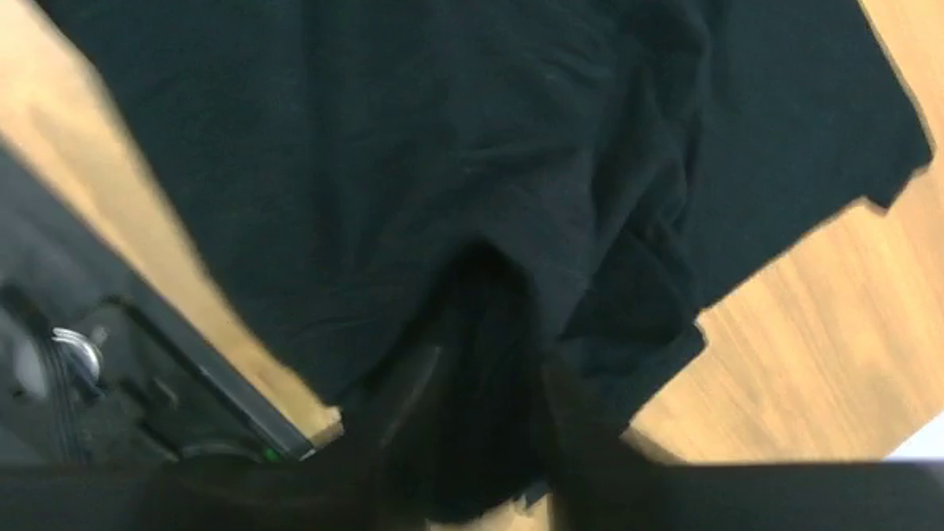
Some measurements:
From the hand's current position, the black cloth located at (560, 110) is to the right.
